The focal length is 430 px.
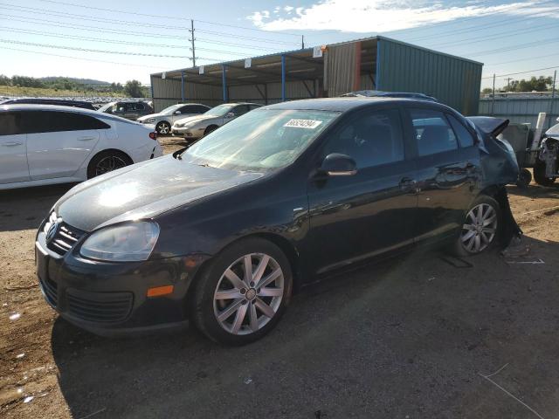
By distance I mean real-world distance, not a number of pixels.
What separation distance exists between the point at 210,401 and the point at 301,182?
1476 millimetres

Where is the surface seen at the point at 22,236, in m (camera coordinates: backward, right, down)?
(-5.06, -3.03, 0.32)

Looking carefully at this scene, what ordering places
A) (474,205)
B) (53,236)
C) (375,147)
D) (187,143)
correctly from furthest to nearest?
(187,143) → (474,205) → (375,147) → (53,236)

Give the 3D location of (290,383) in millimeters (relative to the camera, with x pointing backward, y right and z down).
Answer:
(-2516, 64, 1021)

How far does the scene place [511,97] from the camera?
81.0ft

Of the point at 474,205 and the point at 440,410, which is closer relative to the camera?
the point at 440,410

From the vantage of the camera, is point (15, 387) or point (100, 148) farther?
point (100, 148)

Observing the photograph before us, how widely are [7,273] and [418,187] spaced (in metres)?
3.79

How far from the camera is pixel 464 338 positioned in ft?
9.87

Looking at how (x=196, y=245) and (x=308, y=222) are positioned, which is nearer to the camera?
(x=196, y=245)

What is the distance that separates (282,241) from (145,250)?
90cm

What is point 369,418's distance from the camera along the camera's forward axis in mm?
2248

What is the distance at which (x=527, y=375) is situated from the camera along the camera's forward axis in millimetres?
2607

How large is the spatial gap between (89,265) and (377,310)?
2140 millimetres

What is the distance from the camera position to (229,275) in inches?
106

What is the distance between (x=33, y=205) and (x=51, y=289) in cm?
456

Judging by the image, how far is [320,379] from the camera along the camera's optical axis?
2.55 metres

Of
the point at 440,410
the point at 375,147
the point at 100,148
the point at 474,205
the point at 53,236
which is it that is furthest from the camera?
the point at 100,148

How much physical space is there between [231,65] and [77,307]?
79.0ft

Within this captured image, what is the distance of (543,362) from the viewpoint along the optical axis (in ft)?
8.99

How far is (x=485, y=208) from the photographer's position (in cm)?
445

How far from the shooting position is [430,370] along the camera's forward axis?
2652 millimetres

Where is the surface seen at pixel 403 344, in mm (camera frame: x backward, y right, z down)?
(-2928, 849, 920)
